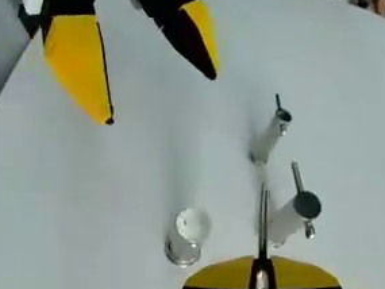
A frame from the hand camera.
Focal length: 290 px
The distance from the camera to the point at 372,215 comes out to 9.2 inches.
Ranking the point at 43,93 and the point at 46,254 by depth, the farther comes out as the point at 43,93.
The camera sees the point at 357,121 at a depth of 11.9 inches.
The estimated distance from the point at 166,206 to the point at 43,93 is 6.6 inches.
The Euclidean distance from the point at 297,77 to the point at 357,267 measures 9.0 inches.
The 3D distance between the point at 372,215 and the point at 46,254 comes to 11.3 inches.
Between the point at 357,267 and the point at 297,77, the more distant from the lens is the point at 297,77.
